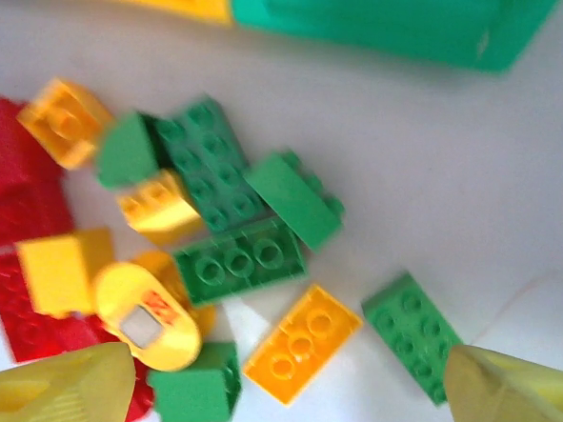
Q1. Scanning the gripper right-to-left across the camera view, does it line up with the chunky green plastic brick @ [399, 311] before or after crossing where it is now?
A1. Before

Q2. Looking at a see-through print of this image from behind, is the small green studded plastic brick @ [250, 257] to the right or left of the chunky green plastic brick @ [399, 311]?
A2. Right

